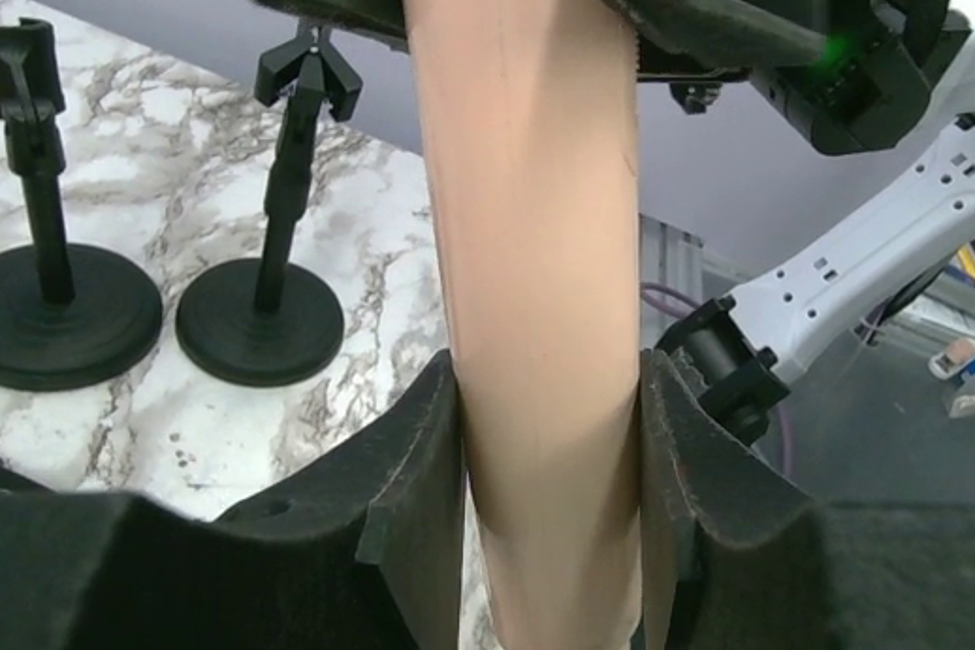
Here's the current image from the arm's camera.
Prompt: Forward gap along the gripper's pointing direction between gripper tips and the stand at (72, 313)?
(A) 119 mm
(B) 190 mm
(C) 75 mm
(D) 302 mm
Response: B

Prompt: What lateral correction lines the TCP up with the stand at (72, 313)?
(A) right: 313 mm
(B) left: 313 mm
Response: B

